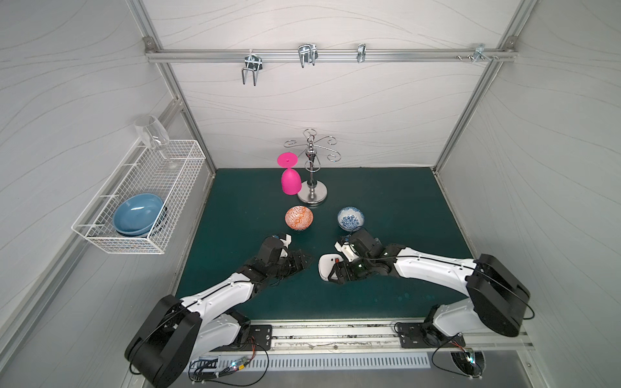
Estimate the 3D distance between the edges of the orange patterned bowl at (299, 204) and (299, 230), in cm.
10.9
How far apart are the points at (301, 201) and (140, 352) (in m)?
0.758
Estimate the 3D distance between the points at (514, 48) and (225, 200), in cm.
124.9
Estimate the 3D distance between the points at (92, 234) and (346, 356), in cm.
75.6
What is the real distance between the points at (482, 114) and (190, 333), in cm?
118.2
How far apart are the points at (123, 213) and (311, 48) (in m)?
0.729
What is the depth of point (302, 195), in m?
1.114
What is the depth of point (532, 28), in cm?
74.5
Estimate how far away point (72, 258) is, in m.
0.515
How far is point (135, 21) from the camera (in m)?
0.729
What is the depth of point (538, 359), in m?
0.726
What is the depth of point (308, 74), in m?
0.900
